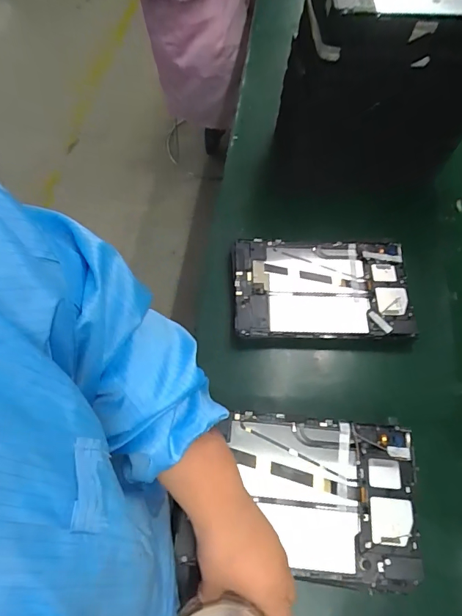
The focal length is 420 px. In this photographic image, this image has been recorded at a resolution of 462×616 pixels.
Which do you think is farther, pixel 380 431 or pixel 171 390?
pixel 380 431

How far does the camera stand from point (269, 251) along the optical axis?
580 millimetres

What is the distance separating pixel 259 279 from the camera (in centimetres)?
56.2

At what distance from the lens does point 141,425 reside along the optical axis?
0.293 meters

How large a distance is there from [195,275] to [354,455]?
39.05 inches

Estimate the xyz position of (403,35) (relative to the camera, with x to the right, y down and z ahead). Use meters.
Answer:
(0.187, -0.295, 0.452)

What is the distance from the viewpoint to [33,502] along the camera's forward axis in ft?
0.551

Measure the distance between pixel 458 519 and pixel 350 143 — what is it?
0.499 meters

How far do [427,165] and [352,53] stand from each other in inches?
9.34

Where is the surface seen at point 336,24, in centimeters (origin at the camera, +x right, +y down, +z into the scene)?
(11.3, -30.1, 44.2)

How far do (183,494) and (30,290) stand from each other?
0.661 feet

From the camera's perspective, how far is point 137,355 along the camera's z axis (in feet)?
0.971

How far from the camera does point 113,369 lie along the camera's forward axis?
291 millimetres

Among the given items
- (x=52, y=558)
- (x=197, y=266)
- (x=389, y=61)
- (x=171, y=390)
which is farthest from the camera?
(x=197, y=266)

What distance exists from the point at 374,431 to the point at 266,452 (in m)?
0.120

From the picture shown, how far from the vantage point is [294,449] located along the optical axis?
0.442 metres

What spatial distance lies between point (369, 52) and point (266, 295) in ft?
0.996

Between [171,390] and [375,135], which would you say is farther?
[375,135]

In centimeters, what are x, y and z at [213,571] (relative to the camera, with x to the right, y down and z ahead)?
(-1.4, 21.1, 33.3)

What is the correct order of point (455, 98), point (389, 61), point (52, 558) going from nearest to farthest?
1. point (52, 558)
2. point (389, 61)
3. point (455, 98)

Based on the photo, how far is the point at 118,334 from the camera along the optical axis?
291mm

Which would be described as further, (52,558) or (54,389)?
(54,389)

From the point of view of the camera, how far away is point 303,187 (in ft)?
2.294
